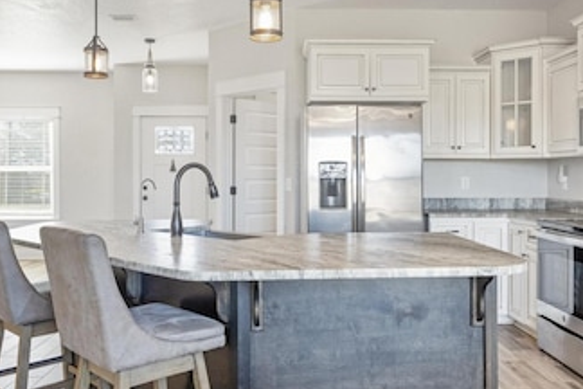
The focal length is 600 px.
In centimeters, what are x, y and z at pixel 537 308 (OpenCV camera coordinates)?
(165, 76, 402)

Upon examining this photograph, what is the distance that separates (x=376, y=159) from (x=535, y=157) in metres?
1.29

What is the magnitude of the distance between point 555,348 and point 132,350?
113 inches

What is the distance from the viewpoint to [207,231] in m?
3.17

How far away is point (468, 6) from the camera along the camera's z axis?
16.5 feet

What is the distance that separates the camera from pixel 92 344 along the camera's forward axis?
1983 mm

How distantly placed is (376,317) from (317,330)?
0.23 meters

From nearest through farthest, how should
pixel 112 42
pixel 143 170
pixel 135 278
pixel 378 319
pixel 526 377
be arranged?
1. pixel 378 319
2. pixel 135 278
3. pixel 526 377
4. pixel 112 42
5. pixel 143 170

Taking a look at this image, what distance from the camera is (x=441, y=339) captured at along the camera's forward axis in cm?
227

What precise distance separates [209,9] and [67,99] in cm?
378

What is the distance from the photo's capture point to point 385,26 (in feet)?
16.7

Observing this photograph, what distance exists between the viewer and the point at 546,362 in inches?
148

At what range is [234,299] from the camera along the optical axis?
7.28ft

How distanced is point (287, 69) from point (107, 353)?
3.61 metres

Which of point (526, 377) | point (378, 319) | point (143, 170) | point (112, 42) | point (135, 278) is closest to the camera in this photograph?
point (378, 319)

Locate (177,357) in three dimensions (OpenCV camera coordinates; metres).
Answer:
(-0.39, 0.56, 2.08)

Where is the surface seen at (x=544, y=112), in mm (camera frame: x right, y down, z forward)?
(1946, -632, 4542)

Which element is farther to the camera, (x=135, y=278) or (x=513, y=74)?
(x=513, y=74)

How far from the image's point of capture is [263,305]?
2222 mm

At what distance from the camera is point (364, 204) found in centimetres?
453

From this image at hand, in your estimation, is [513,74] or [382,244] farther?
[513,74]

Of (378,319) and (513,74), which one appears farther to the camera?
(513,74)

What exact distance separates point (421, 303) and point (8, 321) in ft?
5.63
